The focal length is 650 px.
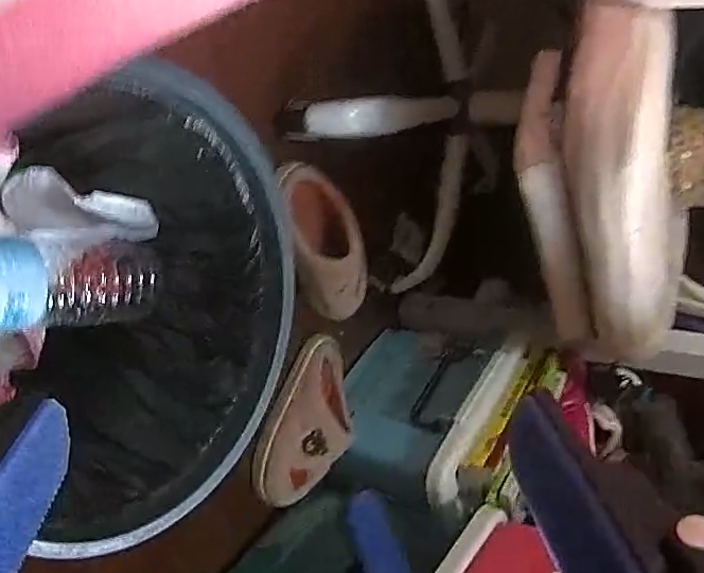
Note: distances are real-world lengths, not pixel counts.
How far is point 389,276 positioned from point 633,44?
57.0cm

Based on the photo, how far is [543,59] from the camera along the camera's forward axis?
68.6 cm

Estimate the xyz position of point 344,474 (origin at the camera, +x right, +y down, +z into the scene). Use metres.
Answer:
(-0.008, 0.274, 0.927)

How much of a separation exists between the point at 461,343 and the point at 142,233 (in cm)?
67.3

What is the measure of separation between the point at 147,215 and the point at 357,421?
1.933 feet

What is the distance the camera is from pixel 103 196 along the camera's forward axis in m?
0.41

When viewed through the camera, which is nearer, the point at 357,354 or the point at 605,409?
the point at 605,409

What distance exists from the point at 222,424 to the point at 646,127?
0.45 m

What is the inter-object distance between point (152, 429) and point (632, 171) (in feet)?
1.52

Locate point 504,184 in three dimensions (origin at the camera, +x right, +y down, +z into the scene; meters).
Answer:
(0.285, -0.186, 1.185)

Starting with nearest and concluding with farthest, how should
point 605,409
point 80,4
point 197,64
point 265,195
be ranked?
point 80,4, point 265,195, point 197,64, point 605,409

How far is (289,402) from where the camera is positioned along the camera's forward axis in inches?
34.78

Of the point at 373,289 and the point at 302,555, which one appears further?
the point at 373,289

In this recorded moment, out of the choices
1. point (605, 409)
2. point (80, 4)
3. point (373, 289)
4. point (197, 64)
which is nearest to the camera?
point (80, 4)

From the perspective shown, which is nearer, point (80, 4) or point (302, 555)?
point (80, 4)

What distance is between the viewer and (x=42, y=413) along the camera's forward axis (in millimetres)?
105

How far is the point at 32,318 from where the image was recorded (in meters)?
0.36

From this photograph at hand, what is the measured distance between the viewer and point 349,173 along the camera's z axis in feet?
3.13

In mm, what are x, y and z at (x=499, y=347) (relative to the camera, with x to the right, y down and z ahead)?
(224, 94, 974)

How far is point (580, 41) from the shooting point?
0.59m

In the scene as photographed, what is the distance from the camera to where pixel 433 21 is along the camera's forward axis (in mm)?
905

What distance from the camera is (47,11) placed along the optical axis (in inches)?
5.05

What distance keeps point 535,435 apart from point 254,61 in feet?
2.43
